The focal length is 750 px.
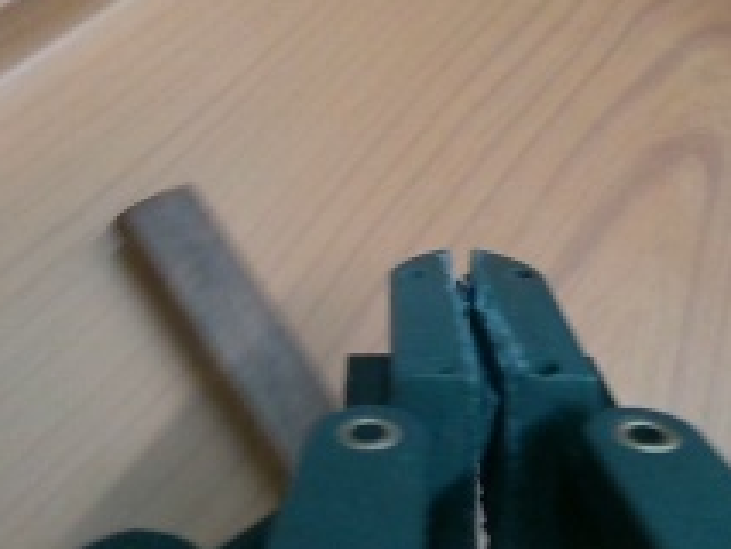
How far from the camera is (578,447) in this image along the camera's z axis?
0.07m

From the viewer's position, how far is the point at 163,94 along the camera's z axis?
162 mm

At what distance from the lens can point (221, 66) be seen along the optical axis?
6.72 inches

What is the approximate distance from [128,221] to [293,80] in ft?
0.18

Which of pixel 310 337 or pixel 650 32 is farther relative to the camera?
pixel 650 32

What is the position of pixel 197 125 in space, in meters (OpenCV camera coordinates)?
(-0.036, -0.032, 0.160)

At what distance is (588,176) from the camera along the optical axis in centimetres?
18.4

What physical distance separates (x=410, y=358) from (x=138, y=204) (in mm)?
82

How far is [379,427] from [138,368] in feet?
0.23

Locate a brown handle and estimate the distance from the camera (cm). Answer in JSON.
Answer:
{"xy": [221, 289], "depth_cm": 13.5}

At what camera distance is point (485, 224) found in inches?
6.56

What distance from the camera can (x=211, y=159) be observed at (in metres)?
0.16

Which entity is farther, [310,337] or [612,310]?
[612,310]

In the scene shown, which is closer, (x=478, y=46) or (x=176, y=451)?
(x=176, y=451)

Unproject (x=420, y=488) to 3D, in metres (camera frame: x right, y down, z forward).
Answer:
(0.005, 0.018, 0.062)

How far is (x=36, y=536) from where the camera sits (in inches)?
4.39

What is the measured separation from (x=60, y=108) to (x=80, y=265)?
1.49 inches

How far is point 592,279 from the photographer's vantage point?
0.17 meters
